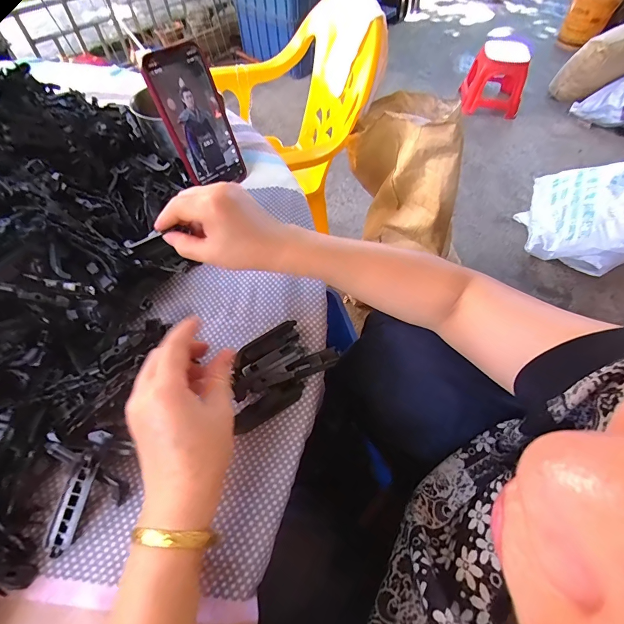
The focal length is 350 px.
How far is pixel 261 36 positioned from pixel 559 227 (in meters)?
1.57

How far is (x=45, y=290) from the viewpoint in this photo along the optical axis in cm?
31.8

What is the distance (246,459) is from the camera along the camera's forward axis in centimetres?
29.9

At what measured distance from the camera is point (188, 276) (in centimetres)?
40.0

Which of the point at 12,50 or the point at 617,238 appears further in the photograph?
the point at 12,50

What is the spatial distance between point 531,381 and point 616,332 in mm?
69

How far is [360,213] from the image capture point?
143.2 centimetres

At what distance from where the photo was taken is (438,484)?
15.18 inches

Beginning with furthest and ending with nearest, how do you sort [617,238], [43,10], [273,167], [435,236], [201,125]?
[43,10]
[617,238]
[435,236]
[273,167]
[201,125]

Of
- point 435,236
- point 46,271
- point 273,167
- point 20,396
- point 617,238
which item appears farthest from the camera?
point 617,238

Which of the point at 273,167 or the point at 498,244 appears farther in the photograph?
the point at 498,244

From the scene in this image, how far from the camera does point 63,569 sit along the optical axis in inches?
10.05

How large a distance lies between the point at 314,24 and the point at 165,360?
0.96 metres

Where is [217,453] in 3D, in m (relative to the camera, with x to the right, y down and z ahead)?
(-0.064, 0.096, 0.238)

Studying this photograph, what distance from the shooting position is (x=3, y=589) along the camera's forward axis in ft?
0.80

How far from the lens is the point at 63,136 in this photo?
43.1 centimetres

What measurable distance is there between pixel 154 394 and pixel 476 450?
0.36m

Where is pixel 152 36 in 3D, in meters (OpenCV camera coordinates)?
(-0.772, -1.333, 1.708)

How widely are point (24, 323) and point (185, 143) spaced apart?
26.0 cm

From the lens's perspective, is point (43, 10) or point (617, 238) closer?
point (617, 238)

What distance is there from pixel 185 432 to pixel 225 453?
0.03 metres

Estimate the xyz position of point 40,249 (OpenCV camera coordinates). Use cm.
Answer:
(-25.5, -5.8, 33.1)

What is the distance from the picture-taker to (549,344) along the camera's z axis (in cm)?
31.3
